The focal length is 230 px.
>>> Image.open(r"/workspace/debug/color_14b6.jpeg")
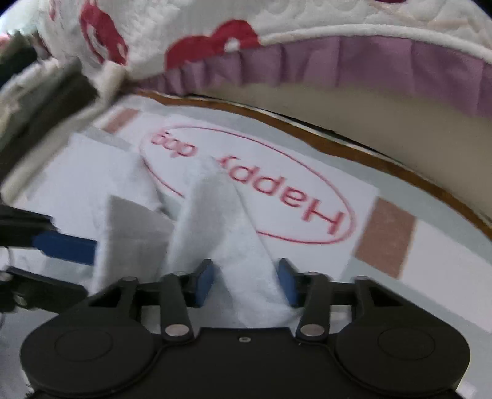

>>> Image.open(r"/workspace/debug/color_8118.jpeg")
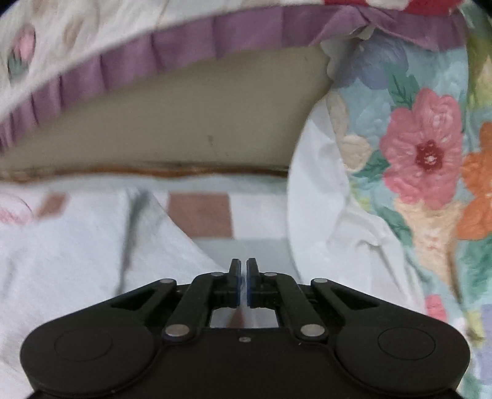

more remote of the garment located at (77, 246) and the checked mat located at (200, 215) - the checked mat
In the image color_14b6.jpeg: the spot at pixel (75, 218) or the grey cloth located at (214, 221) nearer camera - the grey cloth located at (214, 221)
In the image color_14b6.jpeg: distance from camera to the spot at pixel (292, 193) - 19.4 cm
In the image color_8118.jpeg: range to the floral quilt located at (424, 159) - 20.8 cm
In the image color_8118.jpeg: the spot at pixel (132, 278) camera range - 15.7 cm
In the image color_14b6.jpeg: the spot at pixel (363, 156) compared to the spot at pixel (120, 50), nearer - the spot at pixel (363, 156)
